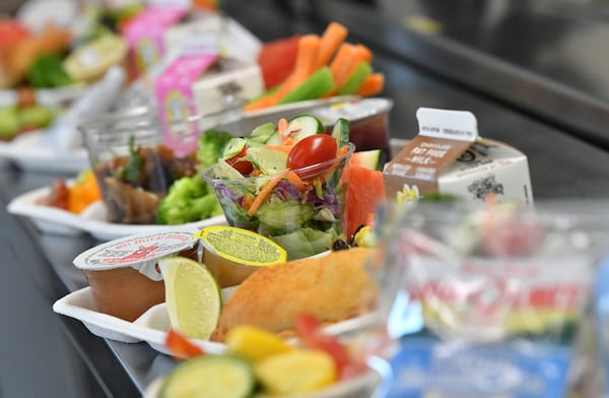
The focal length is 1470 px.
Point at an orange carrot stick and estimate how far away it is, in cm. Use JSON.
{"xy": [295, 75], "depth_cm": 116.5}
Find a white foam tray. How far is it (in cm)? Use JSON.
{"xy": [84, 218], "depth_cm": 111.2}
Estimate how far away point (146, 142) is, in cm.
110.0
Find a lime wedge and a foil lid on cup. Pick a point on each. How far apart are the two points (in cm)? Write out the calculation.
Lime wedge: at (191, 296), depth ≈ 83.3 cm
Foil lid on cup: at (137, 252), depth ≈ 88.4 cm
Gap in the image plane ≈ 4.3 cm
Depth gap = 88.4 − 83.3 = 5.1 cm
Total distance = √(gap in the image plane² + depth gap²) = √(4.3² + 5.1²) = 6.7 cm
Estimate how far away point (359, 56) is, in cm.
113.0
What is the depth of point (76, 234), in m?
1.122
